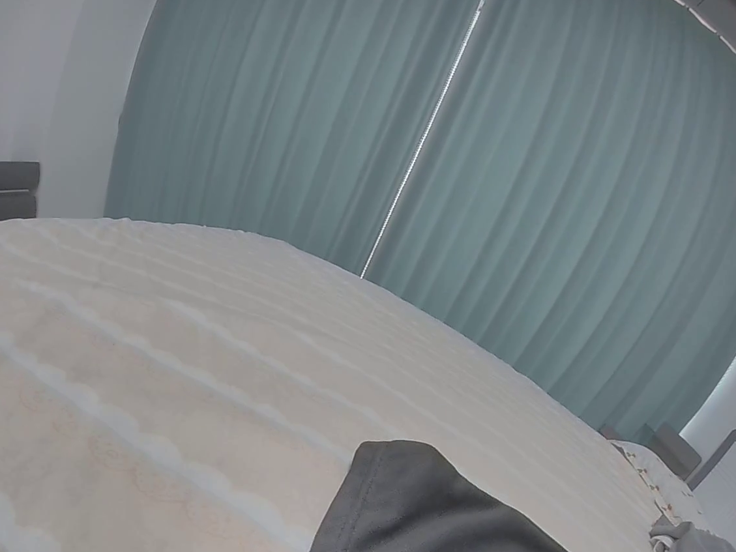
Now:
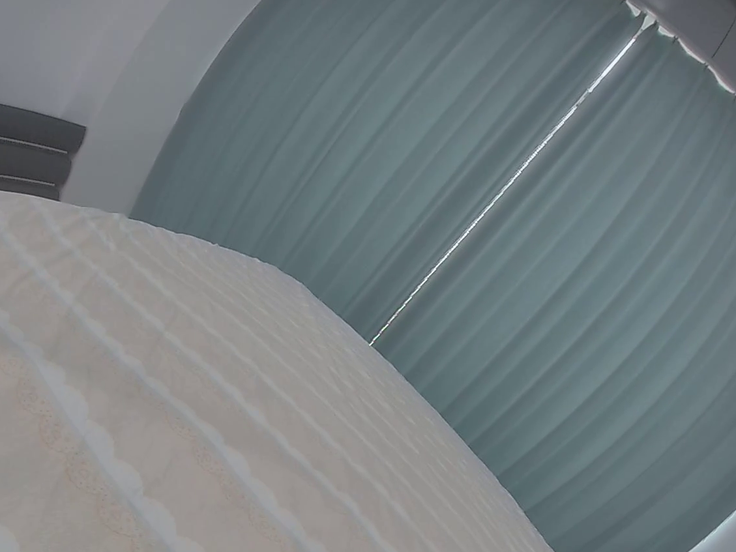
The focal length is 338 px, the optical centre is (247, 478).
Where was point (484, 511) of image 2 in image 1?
[500, 381]
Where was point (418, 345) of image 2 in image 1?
[405, 267]
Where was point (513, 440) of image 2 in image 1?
[516, 330]
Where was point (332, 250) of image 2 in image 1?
[301, 203]
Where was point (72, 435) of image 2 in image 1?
[204, 333]
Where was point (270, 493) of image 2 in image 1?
[332, 356]
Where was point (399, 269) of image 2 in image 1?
[367, 203]
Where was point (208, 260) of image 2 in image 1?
[207, 236]
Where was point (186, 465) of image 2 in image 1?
[276, 343]
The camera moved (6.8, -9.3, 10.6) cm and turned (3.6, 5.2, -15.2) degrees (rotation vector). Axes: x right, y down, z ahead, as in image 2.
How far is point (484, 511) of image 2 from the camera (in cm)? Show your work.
Match in image 1: (500, 381)
Lens distortion: too large to triangulate
Depth ≈ 57.5 cm
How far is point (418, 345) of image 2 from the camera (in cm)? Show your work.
Match in image 1: (405, 267)
Lens distortion: too large to triangulate
Depth ≈ 124.3 cm
